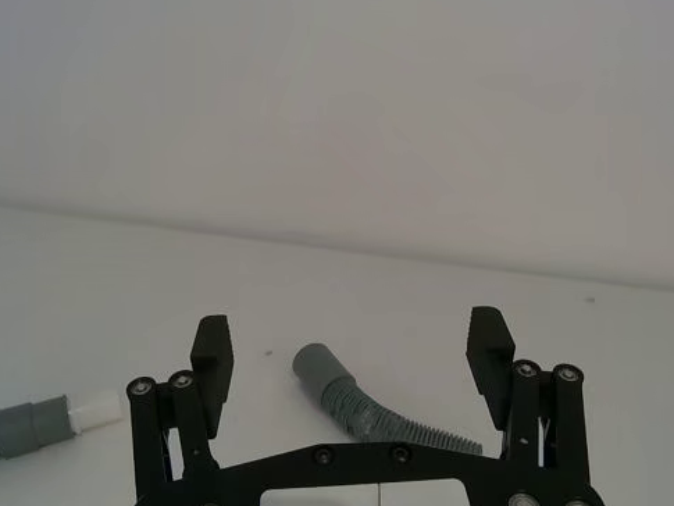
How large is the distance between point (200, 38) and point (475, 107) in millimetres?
229

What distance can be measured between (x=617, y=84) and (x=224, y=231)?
1.178ft

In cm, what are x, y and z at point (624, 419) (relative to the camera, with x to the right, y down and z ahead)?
(18.9, 11.0, 35.6)

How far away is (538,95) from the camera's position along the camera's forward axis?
0.418 meters

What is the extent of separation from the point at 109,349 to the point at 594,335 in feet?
1.203

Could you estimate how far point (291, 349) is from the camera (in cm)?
39.5

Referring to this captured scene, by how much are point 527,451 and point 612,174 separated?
373 mm

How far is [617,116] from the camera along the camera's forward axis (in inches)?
16.33

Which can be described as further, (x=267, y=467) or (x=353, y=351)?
(x=353, y=351)

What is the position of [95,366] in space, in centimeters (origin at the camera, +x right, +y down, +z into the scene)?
(-16.6, 7.8, 36.8)

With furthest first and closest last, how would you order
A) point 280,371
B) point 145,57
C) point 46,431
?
1. point 145,57
2. point 280,371
3. point 46,431

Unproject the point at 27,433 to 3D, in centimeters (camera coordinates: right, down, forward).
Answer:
(-17.1, 9.9, 29.4)

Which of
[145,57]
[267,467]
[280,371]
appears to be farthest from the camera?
[145,57]

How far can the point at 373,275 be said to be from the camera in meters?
0.478

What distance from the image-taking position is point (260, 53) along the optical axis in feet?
1.460

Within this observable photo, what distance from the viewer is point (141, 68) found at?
47.2 cm

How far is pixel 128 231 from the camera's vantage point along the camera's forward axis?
0.519 meters

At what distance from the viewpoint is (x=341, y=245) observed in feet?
1.713

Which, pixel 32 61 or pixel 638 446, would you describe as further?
pixel 32 61

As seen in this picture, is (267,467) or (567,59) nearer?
(267,467)

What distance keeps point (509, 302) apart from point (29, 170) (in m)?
0.476

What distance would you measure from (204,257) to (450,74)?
0.847ft

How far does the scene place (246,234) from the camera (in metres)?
0.535
